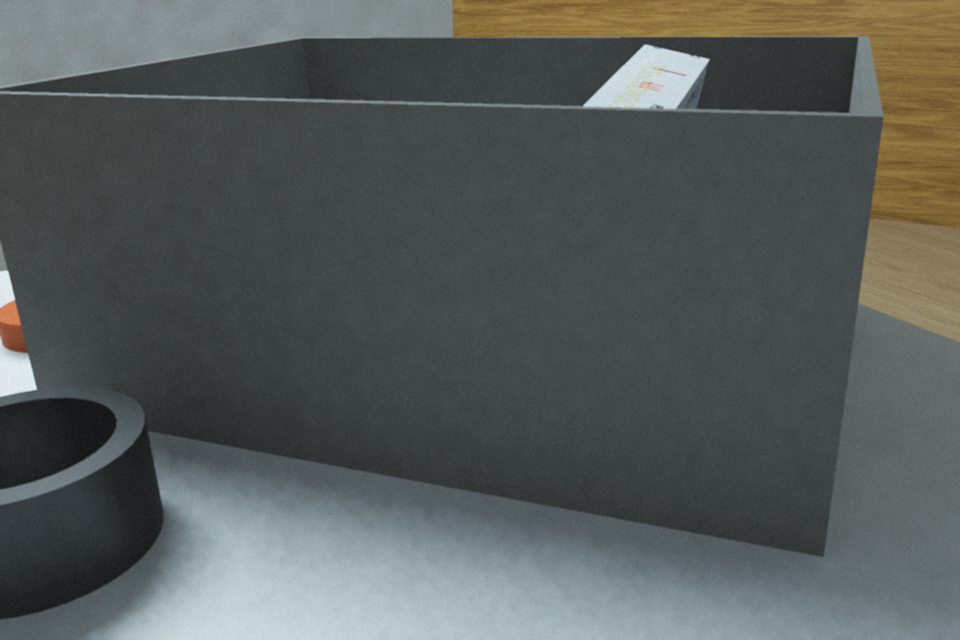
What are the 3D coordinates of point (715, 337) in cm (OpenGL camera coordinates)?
(8.8, -0.7, -33.2)

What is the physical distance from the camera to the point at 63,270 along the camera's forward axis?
44.1cm

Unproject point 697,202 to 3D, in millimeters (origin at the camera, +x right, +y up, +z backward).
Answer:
(77, 42, -316)

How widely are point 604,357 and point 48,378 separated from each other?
0.30 meters

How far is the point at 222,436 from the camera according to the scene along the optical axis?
0.44 m

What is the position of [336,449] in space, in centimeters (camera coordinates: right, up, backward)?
(-6.7, -6.1, -41.9)

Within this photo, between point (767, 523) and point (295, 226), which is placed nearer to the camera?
point (767, 523)

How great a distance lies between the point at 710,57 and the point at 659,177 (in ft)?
0.97

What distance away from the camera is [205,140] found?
15.05 inches

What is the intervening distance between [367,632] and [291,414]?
0.436ft

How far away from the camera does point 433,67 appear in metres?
0.65

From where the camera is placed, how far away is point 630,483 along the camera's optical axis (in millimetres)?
368

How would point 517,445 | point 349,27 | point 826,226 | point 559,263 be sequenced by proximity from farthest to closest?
point 349,27 → point 517,445 → point 559,263 → point 826,226

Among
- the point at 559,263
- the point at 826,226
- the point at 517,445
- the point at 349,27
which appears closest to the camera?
the point at 826,226

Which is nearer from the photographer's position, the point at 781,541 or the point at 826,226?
the point at 826,226

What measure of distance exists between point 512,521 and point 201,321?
0.17m

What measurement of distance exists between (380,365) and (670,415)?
12.7 cm

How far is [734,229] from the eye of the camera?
0.32 meters

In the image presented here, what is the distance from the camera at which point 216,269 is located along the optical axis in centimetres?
40.6

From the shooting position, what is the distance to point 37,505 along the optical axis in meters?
0.32

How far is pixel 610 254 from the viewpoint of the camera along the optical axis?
33.5cm

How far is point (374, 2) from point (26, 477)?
79.4 cm

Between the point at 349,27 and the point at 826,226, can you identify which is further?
the point at 349,27
